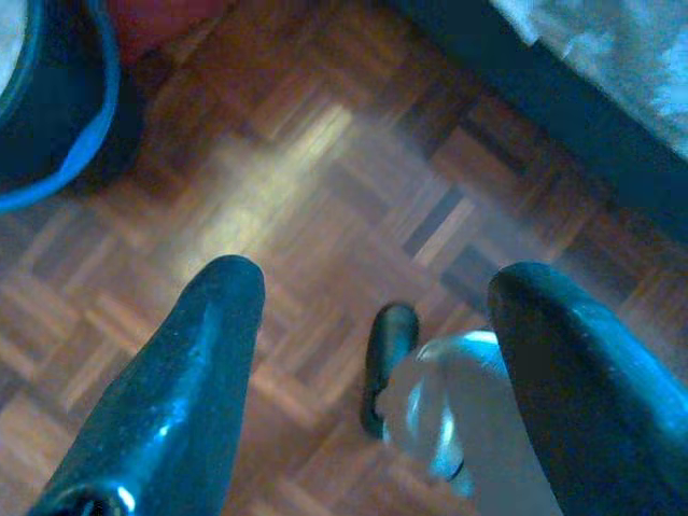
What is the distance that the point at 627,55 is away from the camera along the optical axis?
40.7 centimetres

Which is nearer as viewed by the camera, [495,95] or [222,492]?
[222,492]

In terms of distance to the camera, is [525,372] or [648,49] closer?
[525,372]

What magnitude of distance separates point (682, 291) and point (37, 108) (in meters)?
0.863

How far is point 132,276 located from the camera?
64.6cm

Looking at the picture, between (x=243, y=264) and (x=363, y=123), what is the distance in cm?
59.6

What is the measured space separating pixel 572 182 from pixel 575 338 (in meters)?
0.681

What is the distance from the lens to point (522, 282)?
89 millimetres

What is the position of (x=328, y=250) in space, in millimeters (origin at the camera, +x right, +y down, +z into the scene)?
(-23, -11, 651)

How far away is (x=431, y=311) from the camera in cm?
65.6

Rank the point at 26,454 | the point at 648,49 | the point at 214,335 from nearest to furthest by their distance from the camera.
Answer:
1. the point at 214,335
2. the point at 648,49
3. the point at 26,454

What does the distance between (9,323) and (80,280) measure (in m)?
0.124

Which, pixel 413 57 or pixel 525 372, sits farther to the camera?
pixel 413 57

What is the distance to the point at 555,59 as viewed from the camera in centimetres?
46.9

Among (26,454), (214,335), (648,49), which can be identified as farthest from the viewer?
(26,454)

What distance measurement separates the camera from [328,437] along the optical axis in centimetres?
65.0

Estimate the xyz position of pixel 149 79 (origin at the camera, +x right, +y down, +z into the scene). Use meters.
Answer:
(-0.289, -0.265, 0.640)

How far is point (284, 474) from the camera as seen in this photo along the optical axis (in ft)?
2.125

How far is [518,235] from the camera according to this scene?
25.92 inches

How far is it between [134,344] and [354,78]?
0.519 meters

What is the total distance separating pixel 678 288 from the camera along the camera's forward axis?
26.07 inches

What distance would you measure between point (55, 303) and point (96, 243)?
10.8cm

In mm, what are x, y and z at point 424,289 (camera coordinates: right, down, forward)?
(122, 48, 657)
